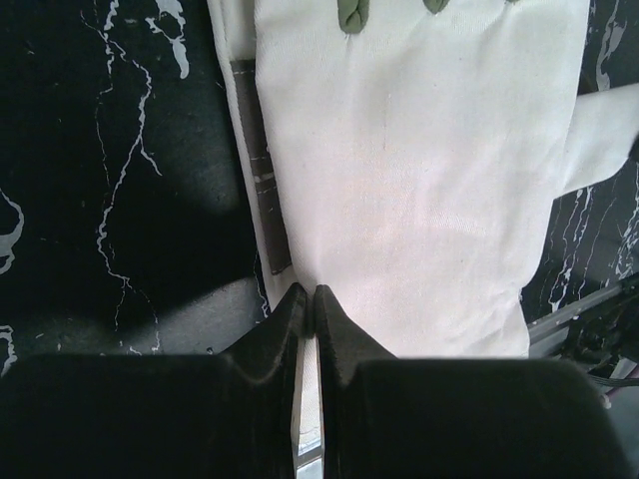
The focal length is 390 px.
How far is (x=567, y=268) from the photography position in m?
0.305

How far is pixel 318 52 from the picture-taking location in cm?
12.7

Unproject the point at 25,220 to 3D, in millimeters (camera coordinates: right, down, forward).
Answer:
(-84, -7, 114)

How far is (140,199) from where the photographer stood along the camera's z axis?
12.9cm

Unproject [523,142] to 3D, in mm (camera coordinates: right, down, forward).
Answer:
(109, -52, 199)

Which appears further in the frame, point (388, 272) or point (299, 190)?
point (388, 272)

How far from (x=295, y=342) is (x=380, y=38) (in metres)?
0.111

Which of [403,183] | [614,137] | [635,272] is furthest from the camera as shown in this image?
[635,272]

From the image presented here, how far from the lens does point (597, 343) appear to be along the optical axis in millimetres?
367

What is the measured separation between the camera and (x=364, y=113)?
0.144 m

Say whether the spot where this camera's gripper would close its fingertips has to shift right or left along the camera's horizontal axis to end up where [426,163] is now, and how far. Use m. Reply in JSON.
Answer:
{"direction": "right", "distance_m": 0.051}

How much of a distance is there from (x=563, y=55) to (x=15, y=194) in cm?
24.0

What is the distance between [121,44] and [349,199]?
0.091 meters

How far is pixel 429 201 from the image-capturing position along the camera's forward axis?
0.581 feet

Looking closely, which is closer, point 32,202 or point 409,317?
point 32,202

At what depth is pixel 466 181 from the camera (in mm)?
187

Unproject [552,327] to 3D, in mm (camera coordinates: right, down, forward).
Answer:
(203, 72, 327)

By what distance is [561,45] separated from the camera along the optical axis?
0.622 ft

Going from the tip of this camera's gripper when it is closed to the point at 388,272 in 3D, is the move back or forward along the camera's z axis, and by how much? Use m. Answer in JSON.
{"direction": "forward", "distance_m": 0.028}

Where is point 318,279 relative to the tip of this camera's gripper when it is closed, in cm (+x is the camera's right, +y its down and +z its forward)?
(0.3, -0.4, 0.5)

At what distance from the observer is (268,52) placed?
11.9 centimetres

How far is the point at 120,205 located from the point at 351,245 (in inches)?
3.41

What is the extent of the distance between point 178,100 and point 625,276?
0.435 meters

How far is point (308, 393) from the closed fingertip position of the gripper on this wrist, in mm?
46

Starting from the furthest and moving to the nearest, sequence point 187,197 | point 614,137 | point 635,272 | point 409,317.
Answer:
point 635,272
point 614,137
point 409,317
point 187,197

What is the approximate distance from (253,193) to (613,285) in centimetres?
38.4
